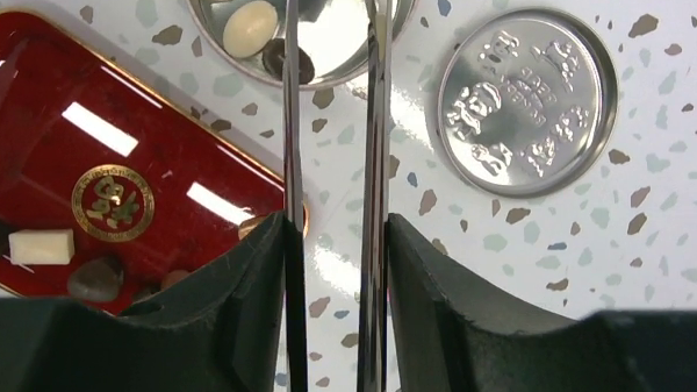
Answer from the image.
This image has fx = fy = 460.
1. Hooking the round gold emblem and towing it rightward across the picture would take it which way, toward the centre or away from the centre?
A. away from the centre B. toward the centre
B
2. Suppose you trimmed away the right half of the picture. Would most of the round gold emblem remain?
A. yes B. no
A
